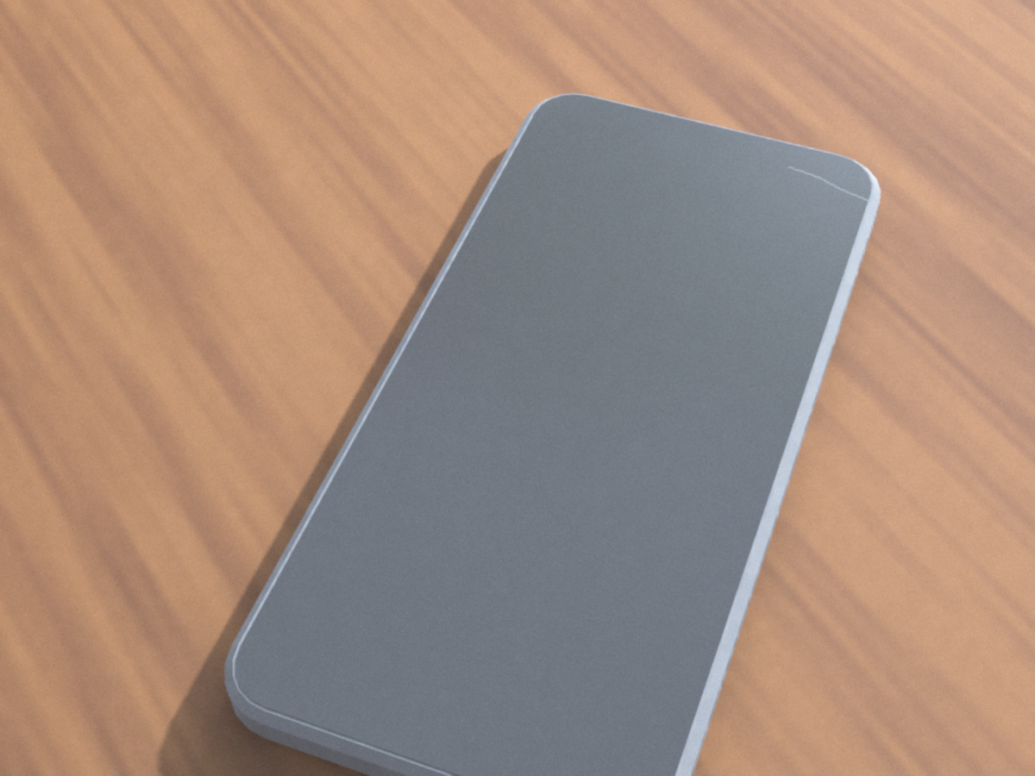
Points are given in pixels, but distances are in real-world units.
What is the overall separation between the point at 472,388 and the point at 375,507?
30 mm

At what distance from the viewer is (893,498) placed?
267 mm

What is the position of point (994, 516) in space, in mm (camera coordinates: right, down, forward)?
(81, 22, 264)

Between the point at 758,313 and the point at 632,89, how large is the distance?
7.5 cm

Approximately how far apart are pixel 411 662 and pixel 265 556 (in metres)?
0.037

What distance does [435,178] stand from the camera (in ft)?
1.044

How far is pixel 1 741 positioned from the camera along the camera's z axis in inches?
9.48

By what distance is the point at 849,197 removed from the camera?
0.301 m

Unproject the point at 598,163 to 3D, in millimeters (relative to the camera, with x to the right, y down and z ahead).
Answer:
(16, -45, 308)

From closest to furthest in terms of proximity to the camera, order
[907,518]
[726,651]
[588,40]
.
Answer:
[726,651]
[907,518]
[588,40]

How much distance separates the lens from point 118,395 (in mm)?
284

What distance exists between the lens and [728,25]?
13.70 inches

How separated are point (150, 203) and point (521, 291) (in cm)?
8.3

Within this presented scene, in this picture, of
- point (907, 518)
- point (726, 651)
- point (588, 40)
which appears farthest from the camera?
point (588, 40)

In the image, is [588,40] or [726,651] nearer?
[726,651]

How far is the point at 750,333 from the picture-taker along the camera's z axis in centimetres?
28.0

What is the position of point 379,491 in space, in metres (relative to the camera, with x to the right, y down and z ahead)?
(-0.023, 0.017, 0.259)

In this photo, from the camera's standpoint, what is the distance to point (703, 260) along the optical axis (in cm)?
29.1

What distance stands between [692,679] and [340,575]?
0.058 metres

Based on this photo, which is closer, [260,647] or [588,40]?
[260,647]

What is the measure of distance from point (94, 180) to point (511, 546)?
12.9 centimetres

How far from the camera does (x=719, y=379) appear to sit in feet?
0.897
